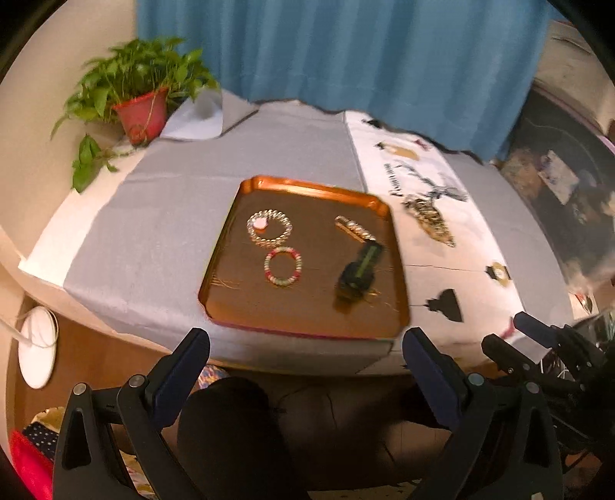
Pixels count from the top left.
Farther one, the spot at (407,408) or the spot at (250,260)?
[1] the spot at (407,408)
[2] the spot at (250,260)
[1]
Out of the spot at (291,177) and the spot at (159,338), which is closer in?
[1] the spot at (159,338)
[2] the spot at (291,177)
[1]
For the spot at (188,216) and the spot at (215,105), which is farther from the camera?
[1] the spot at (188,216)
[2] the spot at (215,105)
[2]
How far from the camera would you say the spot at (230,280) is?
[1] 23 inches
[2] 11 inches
[2]
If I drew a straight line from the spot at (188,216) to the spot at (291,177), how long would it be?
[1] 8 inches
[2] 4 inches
[1]
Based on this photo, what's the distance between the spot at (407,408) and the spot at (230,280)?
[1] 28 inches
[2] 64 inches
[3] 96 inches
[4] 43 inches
[1]
